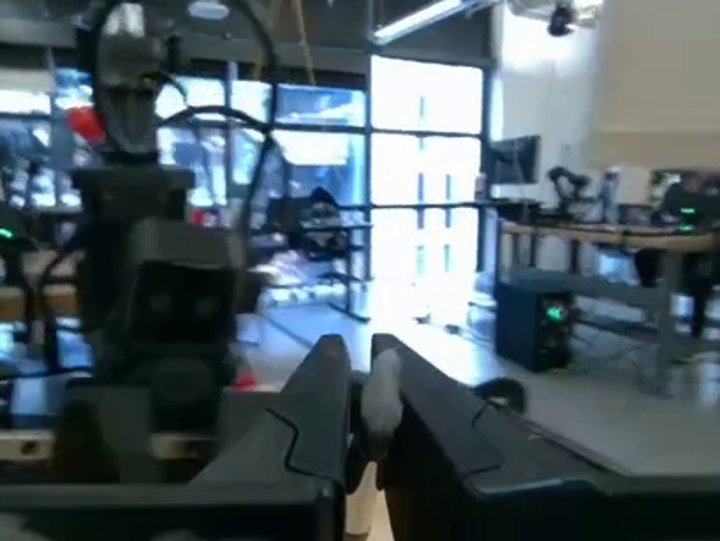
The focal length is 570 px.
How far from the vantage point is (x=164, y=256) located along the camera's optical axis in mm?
219

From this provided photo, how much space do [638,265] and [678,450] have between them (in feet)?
3.932

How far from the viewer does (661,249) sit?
9.914 ft

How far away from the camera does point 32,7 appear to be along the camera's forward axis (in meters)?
3.710

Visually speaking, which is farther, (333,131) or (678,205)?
(333,131)

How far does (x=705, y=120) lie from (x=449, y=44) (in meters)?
5.487

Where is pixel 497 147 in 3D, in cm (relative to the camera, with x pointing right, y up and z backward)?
(98.7, 89.6, -424.7)

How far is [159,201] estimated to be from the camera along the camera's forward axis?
27.5 cm

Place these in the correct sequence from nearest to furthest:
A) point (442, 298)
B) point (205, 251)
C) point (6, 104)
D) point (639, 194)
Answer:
1. point (205, 251)
2. point (639, 194)
3. point (6, 104)
4. point (442, 298)

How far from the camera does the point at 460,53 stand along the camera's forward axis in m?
5.318

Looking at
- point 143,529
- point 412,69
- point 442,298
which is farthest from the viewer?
point 412,69

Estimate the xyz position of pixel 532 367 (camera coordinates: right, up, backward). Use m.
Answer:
(0.985, -0.557, -3.393)

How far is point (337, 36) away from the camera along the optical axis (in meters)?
4.959

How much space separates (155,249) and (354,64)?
513.2 centimetres

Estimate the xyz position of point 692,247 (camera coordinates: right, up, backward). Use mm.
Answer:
(1665, 115, -3005)

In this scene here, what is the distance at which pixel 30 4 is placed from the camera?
12.148ft

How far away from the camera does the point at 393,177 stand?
514.6cm

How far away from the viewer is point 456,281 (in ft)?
16.822

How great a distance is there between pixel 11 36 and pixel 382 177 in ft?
9.936

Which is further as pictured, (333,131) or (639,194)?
(333,131)

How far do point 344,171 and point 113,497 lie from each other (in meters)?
5.070

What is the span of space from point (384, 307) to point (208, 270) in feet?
14.778

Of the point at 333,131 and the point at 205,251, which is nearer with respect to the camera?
the point at 205,251
